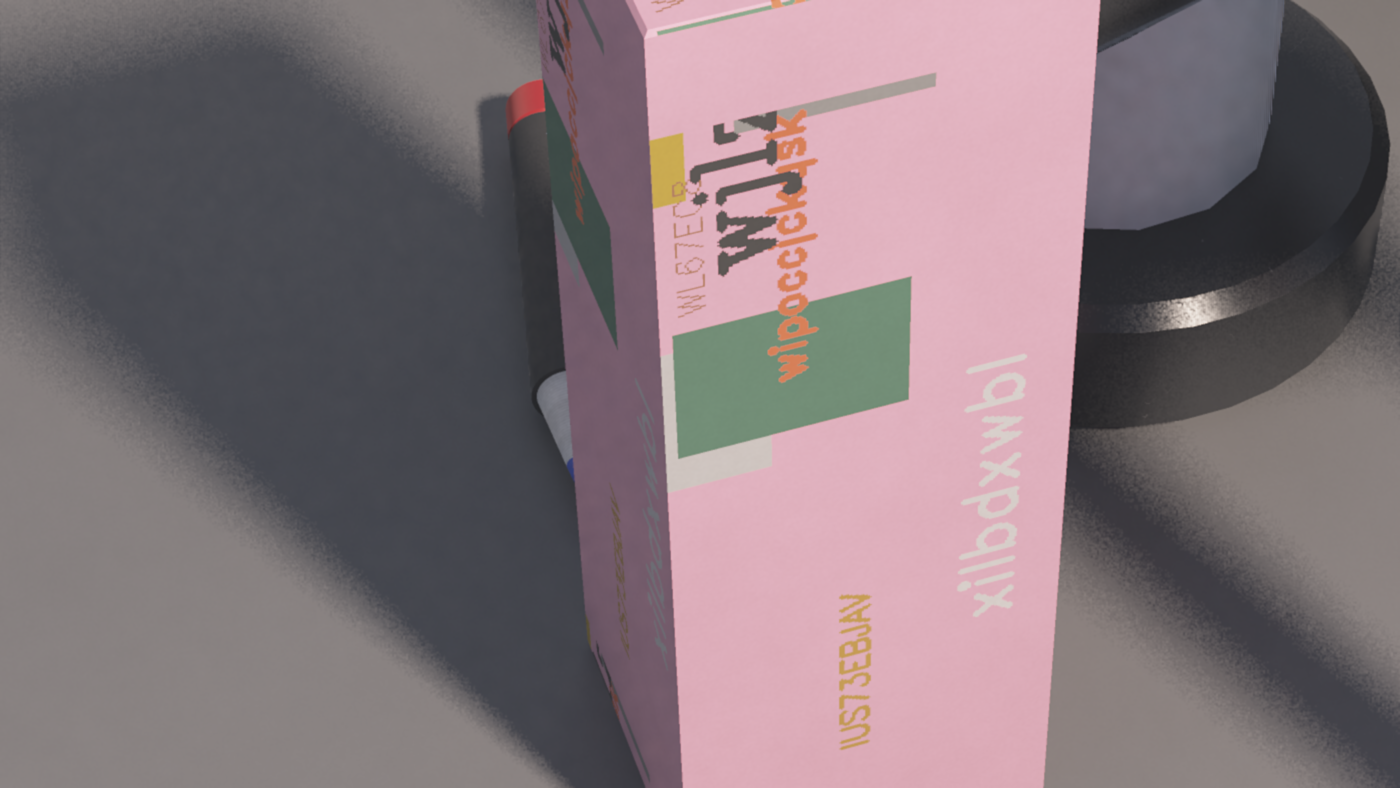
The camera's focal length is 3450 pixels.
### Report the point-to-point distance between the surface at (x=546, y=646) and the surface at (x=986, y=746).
roughly 3.7 inches

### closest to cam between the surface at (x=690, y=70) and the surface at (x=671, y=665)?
the surface at (x=690, y=70)

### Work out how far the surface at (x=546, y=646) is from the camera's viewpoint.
roughly 26.3 inches

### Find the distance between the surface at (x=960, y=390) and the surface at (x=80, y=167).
roughly 11.2 inches

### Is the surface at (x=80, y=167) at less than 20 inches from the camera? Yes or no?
no

